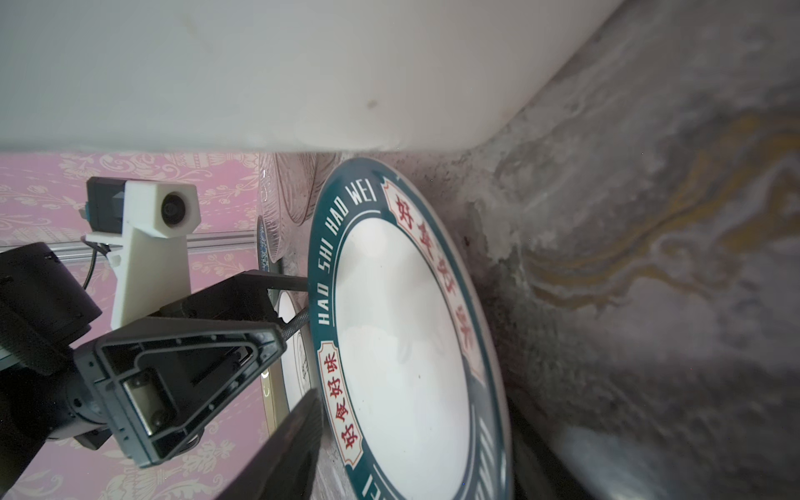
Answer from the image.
Q: Where does the cream plate at x=409, y=372 sit laterally compared with the fingertips?
A: right by 4 millimetres
Q: How far is the cream plate at x=409, y=372 from me, looking through this camera?
A: 128 millimetres
